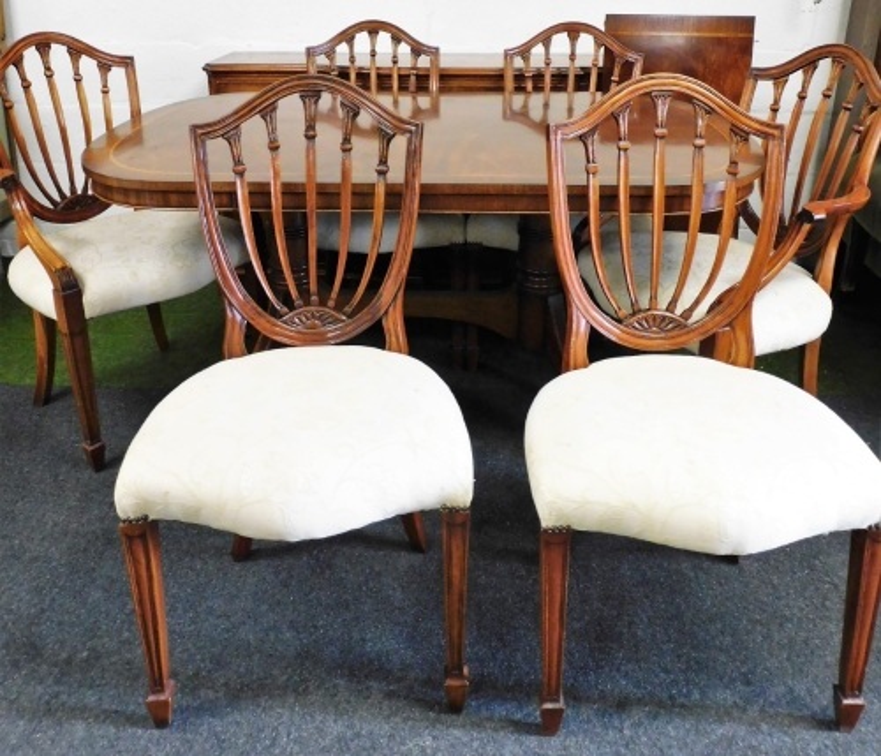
What's the distance to the upholstered seat cushion at pixel (300, 444) from the camera position? (Unit: meters)
About 2.20 meters

Is the dining table top at pixel (453, 150) farther from the camera than the tapered front leg at pixel (150, 612), or is it the other way around?
The dining table top

camera to the chair armrest at pixel (834, 205) longer than camera to the wooden sideboard at pixel (295, 62)? Reply YES or NO.
NO

I'd like to know which is nearer the camera: the spot at pixel (811, 644) or the spot at pixel (467, 372).
The spot at pixel (811, 644)

How far does the camera sit from the spot at pixel (291, 637)? (Unit: meters)
About 2.55 meters

What is the depth value of the spot at pixel (728, 615)? (Unit: meters)
About 2.61 meters

Estimate the real-world distance between the chair armrest at pixel (834, 205) and the tapered front leg at pixel (150, 612). (Unit: meters)
About 1.48 meters

